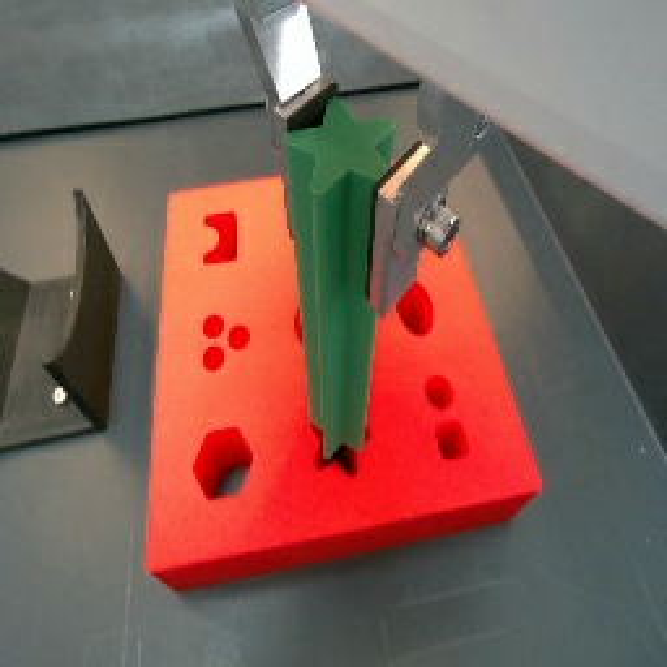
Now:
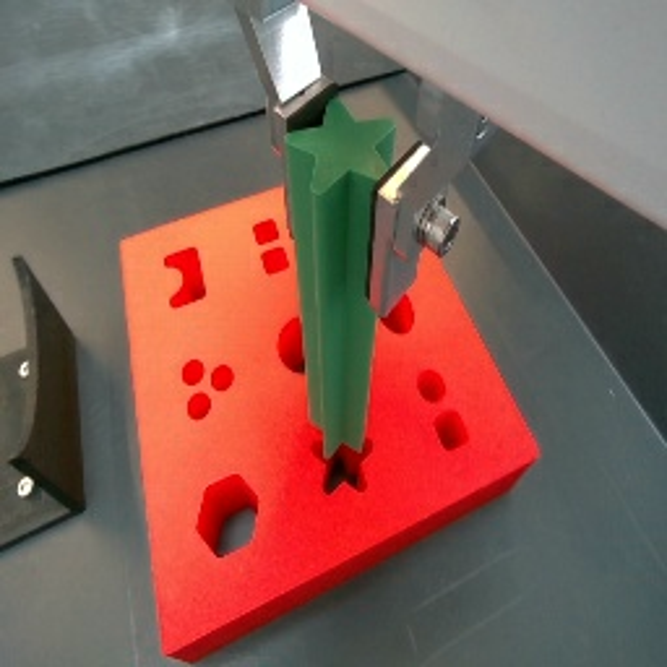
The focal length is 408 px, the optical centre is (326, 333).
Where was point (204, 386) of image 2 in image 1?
[221, 342]
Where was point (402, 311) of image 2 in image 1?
[425, 314]
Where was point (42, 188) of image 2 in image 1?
[114, 137]
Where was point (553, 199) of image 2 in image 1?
[607, 233]
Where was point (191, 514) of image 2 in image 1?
[190, 454]
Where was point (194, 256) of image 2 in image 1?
[232, 220]
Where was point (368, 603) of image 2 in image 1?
[347, 587]
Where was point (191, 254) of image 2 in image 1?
[230, 218]
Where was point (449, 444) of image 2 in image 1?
[447, 453]
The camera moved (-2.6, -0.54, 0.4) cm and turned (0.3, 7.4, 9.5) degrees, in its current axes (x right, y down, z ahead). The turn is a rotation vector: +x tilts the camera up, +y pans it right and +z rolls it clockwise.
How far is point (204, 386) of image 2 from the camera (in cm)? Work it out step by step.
Match in image 1: (221, 342)
Lens distortion: small, but non-square pixels can throw off triangulation
Estimated depth ≈ 26.2 cm
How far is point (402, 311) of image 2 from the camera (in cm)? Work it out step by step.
Match in image 1: (425, 314)
Lens distortion: small
With the camera's turn undone = (425, 314) rotated by (-0.3, -7.4, -9.5) degrees = (367, 305)
Shift in x = 367 - 402 = -35 px
Pixels from centre = 367 - 326 = 41 px
Depth = (focal length × move right - pixels from centre × move ahead) / shift = (408 × (-2.6) - 41 × 0.4) / (-35) = (-1060.8 - 16.4) / (-35) = -1077.2 / (-35) = 30.8 cm
